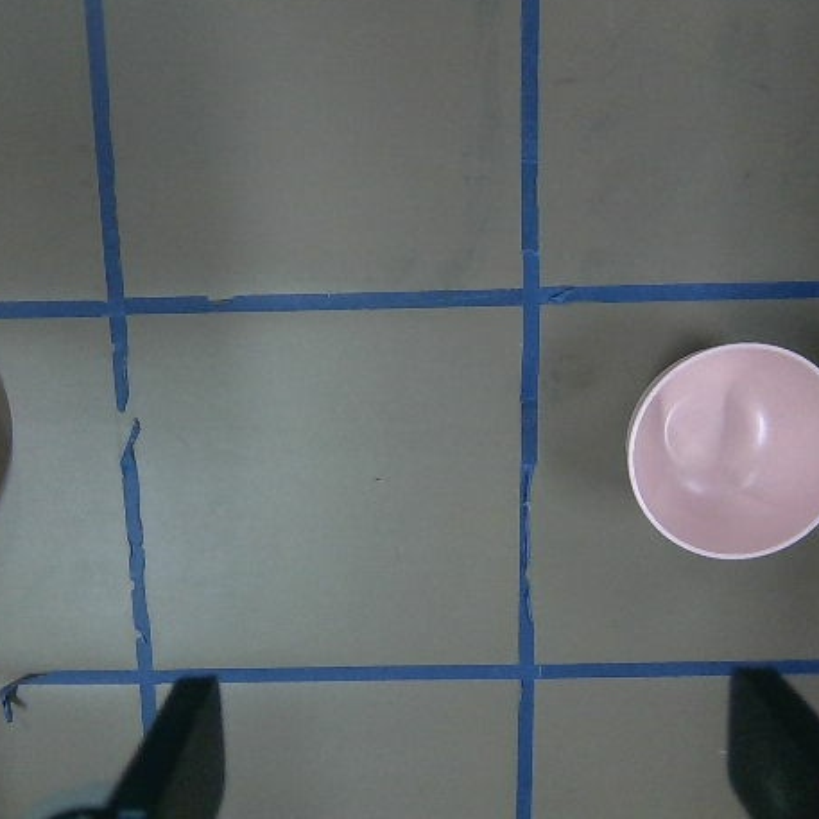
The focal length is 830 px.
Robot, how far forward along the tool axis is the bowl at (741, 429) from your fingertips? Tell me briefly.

Estimated 340 millimetres.

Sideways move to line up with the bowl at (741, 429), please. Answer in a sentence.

My estimate is 184 millimetres right.

